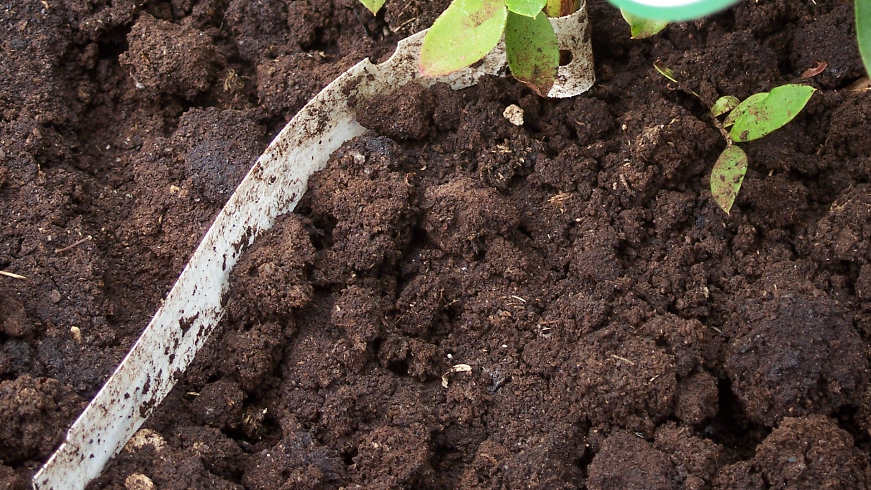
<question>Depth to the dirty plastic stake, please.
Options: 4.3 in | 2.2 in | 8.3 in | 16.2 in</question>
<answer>16.2 in</answer>
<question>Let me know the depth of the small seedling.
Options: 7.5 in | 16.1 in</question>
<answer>16.1 in</answer>
